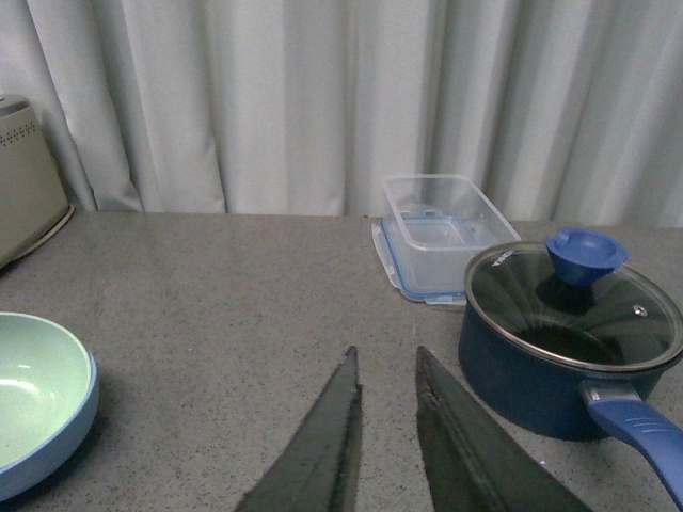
**How far is the green bowl at column 48, row 370 from me, looking through this camera? (in cm)**
36.8

**left or right to line up w/ the green bowl at column 48, row 370?**
left

**Gripper-frame vertical error to the green bowl at column 48, row 370? (in cm) Use signs: + is up.**
-19.8

